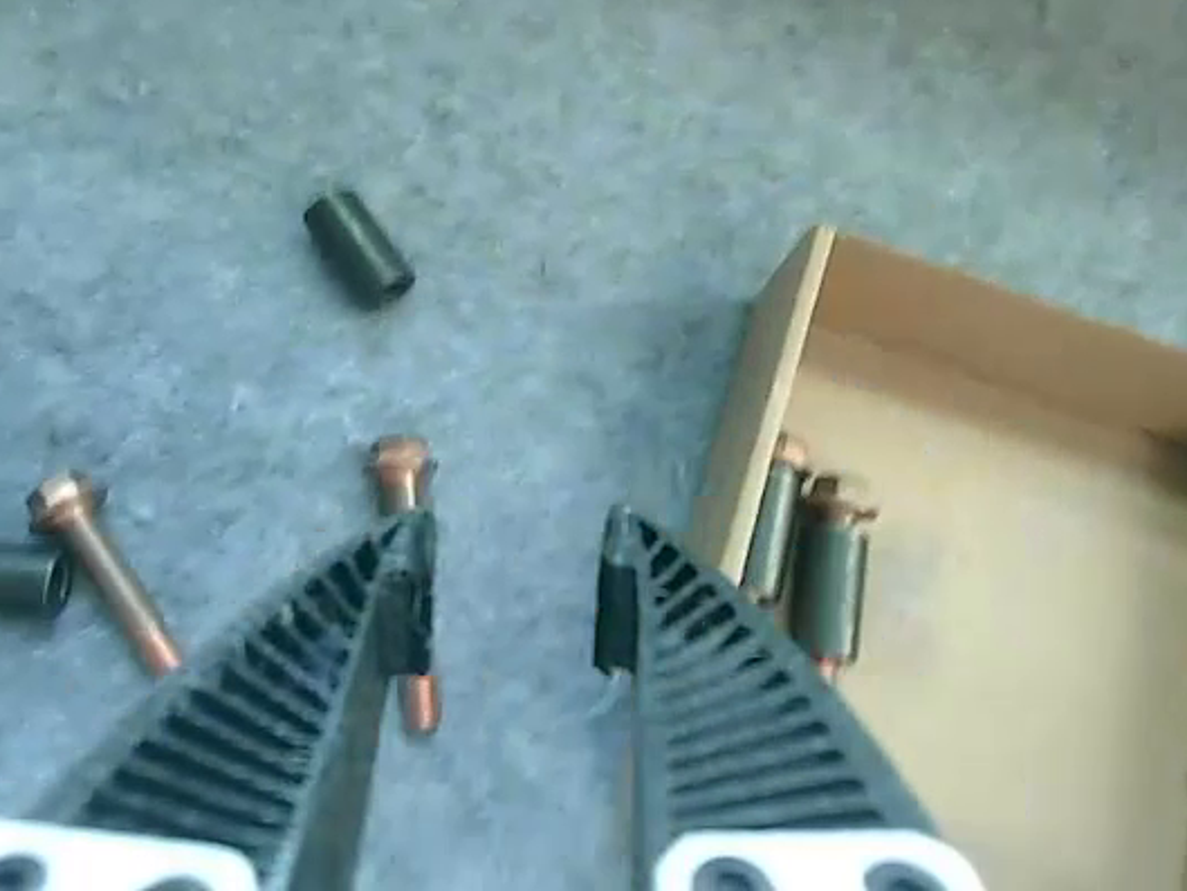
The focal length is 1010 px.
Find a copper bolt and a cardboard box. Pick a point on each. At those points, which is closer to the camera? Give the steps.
Copper bolt: pixel (66, 503), depth ≈ 25.3 cm
Cardboard box: pixel (1022, 436), depth ≈ 30.0 cm
Compare the depths: 25.3 < 30.0
Closer to the camera: copper bolt
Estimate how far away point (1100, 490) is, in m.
0.296
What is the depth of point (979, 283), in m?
0.263
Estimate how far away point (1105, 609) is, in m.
0.284
